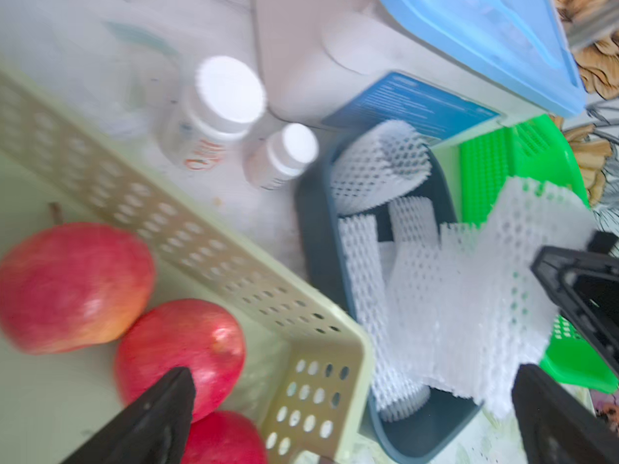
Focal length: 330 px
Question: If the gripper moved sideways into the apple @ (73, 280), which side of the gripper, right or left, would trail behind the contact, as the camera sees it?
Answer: right

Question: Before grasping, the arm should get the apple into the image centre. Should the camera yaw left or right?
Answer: left

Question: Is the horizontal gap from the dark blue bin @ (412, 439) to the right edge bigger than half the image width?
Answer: no

